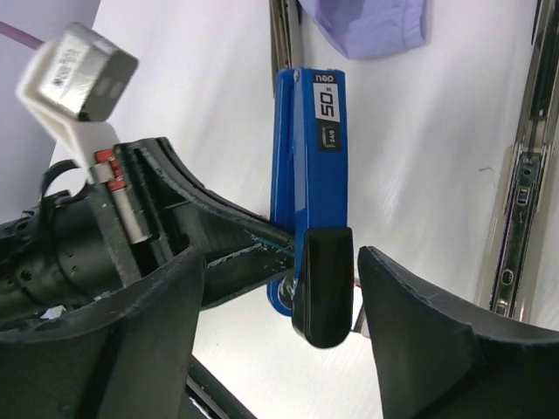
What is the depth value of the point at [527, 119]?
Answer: 24.7 cm
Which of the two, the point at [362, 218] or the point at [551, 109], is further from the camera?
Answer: The point at [362, 218]
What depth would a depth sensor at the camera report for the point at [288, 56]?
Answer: 36.1 cm
